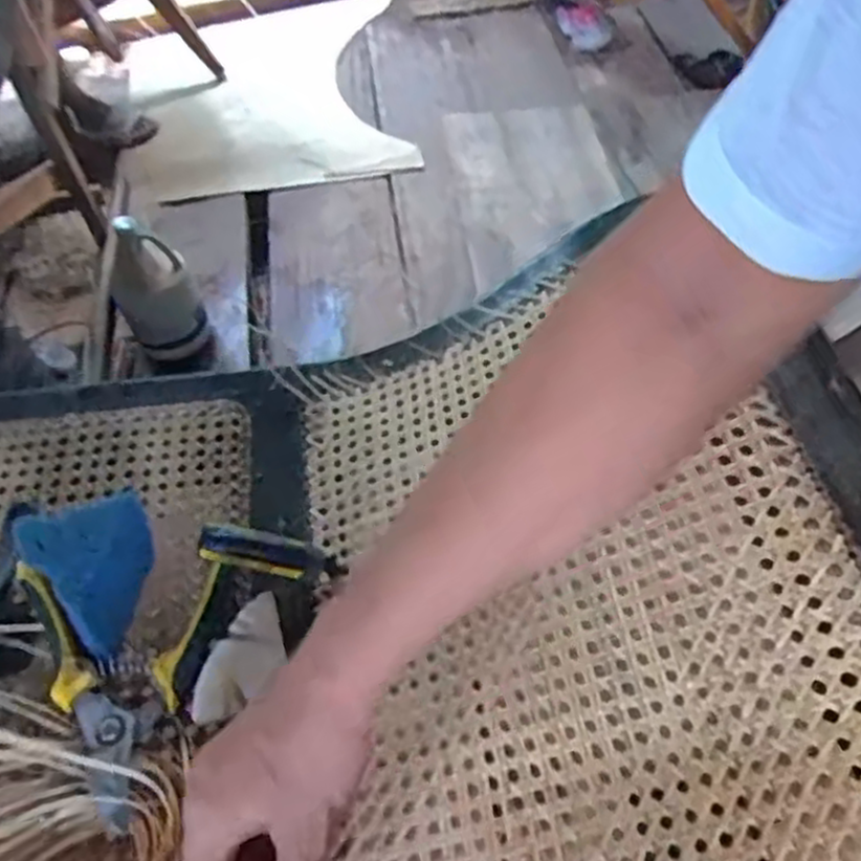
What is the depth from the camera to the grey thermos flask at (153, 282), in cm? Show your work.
Edge pixels: (118, 215), (182, 359)
Real size across the line of sight ≈ 30.4 cm
Size in the image = √((182 - 118)² + (359 - 215)²) = 158 px
Focal length ≈ 800 px
Depth = focal length · real size / size in the image = 800 · 30.4 / 158 = 153.9 cm
